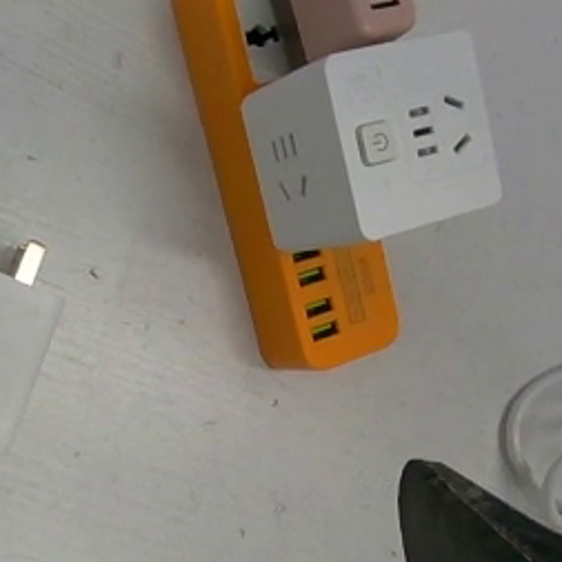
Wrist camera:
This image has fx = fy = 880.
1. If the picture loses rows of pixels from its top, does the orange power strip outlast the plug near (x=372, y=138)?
Yes
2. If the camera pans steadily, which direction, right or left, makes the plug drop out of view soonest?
Left
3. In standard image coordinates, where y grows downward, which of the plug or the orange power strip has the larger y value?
The orange power strip
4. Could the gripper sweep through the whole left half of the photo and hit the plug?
No
